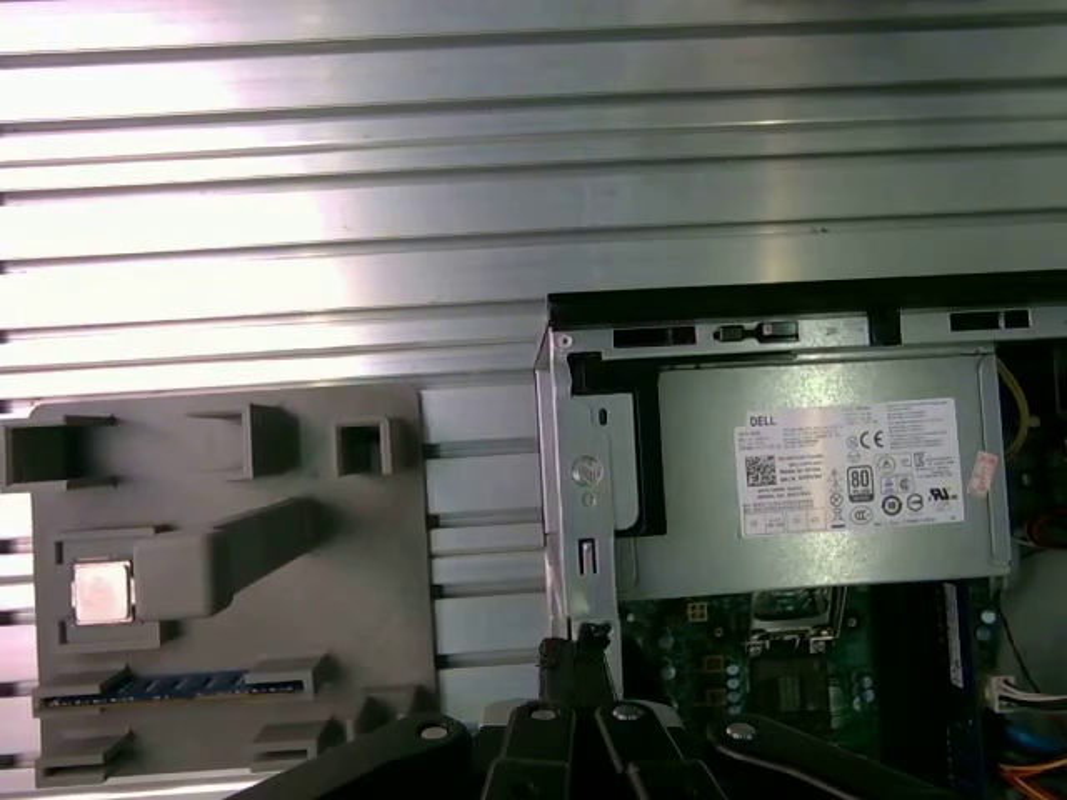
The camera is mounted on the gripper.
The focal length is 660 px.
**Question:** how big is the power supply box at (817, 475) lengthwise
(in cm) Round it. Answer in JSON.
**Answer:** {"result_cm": 11}

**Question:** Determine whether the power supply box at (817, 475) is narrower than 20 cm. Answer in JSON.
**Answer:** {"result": true}

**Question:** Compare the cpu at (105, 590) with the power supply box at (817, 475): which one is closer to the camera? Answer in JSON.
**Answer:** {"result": "power supply box"}

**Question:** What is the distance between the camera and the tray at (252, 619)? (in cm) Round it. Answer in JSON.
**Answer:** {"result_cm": 37}

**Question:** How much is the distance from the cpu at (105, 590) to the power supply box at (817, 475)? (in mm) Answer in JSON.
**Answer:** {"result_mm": 359}

